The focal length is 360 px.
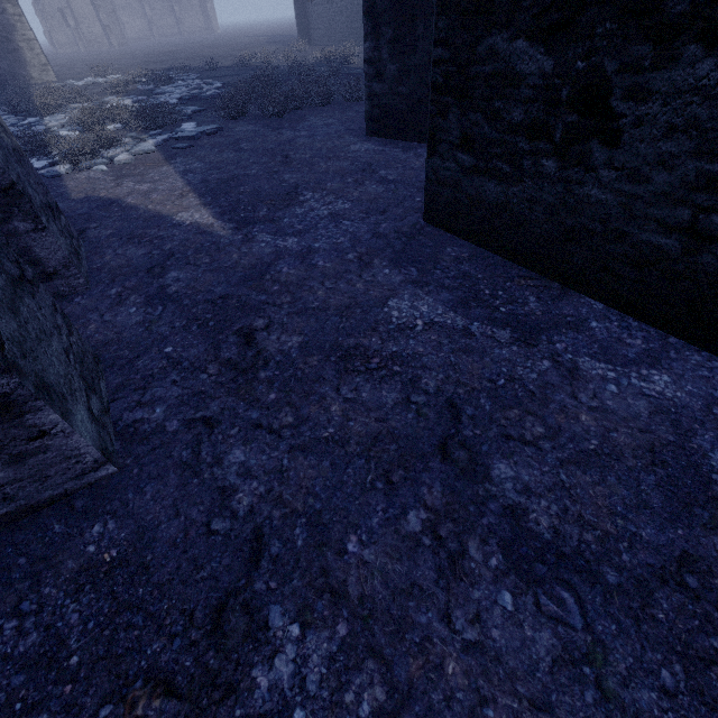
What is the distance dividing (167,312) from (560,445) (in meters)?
3.03

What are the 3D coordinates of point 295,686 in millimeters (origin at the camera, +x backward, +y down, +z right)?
(-1296, 1180, -229)

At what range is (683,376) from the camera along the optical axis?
7.15 ft

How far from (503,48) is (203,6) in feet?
274

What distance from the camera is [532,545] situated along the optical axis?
157cm

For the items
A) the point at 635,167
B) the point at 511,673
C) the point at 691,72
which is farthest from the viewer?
the point at 635,167

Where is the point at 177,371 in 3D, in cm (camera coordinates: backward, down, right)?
(-251, 9, -126)

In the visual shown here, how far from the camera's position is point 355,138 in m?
6.61

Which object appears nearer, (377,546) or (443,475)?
(377,546)

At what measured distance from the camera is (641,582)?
4.75 feet

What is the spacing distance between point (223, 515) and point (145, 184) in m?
5.74

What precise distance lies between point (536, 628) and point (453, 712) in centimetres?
42

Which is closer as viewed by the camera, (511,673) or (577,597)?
(511,673)

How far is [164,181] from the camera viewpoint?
18.3 ft

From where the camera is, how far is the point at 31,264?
3043 millimetres

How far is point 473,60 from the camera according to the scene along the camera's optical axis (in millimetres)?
2693

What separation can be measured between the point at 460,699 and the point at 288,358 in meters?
1.94

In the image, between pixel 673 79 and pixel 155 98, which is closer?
pixel 673 79

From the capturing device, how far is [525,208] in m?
2.88

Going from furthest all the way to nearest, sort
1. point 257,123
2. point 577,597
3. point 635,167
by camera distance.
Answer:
point 257,123 → point 635,167 → point 577,597

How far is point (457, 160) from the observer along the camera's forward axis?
3.22 metres

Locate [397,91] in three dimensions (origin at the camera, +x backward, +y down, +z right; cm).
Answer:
(-585, -436, 63)

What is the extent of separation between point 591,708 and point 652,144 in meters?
2.70
